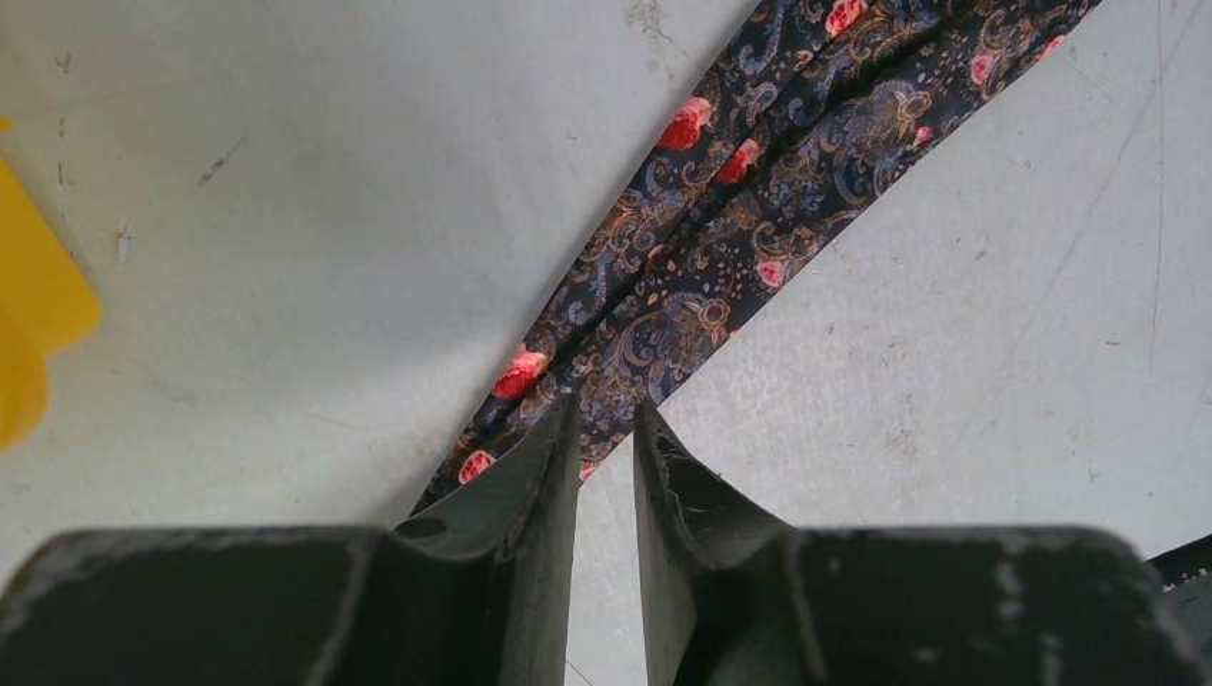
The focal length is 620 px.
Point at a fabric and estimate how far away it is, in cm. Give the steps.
Location: (843, 82)
Endpoints: (656, 145), (784, 283)
Apparent span = sqrt((784 - 656)**2 + (283 - 145)**2) = 188 px
Physical span ~ 5.9 cm
Distance = focal length * physical span / apparent span = 620 * 5.9 / 188 = 19.5 cm
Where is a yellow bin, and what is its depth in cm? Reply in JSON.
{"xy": [47, 303], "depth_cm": 14.9}
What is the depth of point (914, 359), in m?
0.219
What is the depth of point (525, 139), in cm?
17.3
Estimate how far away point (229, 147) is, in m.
0.158
